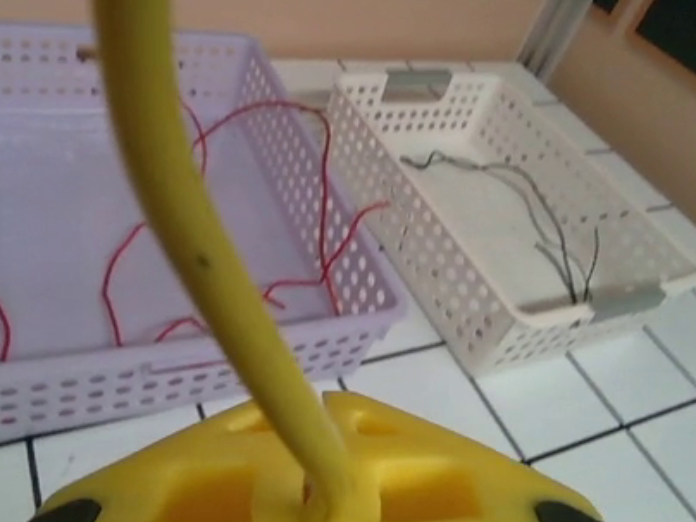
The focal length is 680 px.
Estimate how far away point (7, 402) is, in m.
0.349
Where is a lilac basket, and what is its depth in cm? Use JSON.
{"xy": [45, 200], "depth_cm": 51.8}
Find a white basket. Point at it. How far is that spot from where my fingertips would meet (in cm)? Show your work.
Where the fingertips would meet: pixel (310, 427), depth ~ 9.4 cm
White basket: pixel (438, 243), depth ~ 50.4 cm
Ahead = object depth - fingertip depth = 50.4 - 9.4 = 41.0 cm
Right of the fingertips ~ 10.1 cm
Down from the fingertips ~ 1.3 cm
Total distance = sqrt(ahead**2 + right**2 + down**2) = sqrt(41.0**2 + 10.1**2 + 1.3**2) = 42.2 cm
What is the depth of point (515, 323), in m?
0.442
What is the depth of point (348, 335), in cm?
41.3
